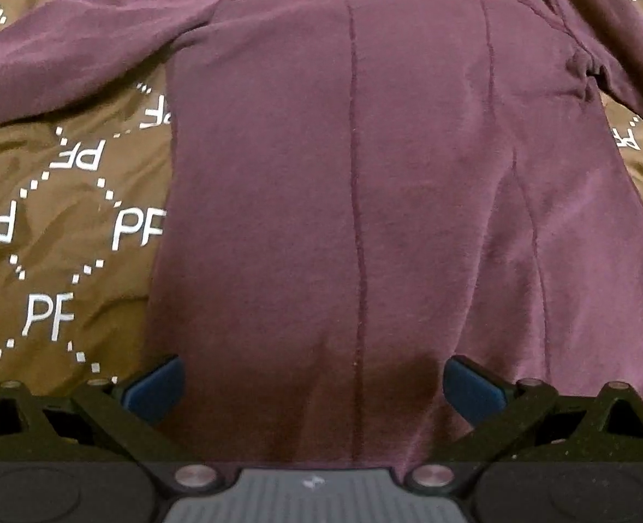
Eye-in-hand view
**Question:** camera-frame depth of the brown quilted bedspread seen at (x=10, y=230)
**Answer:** 0.184 m.

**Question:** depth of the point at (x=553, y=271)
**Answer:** 0.219 m.

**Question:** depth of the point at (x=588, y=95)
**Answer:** 0.290 m.

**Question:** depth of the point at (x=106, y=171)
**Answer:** 0.221 m.

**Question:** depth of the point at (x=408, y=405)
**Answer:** 0.172 m.

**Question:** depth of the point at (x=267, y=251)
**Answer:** 0.207 m.

